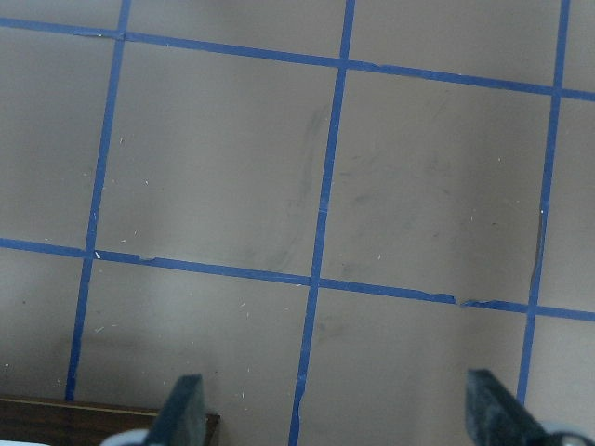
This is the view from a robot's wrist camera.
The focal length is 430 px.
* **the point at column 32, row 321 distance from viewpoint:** 0.458 meters
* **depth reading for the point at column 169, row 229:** 0.461 meters
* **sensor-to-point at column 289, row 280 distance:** 0.462 meters
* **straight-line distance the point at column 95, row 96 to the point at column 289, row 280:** 0.286 meters
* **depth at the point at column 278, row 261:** 0.462 meters
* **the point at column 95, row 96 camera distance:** 0.460 meters
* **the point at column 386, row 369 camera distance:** 0.462 meters
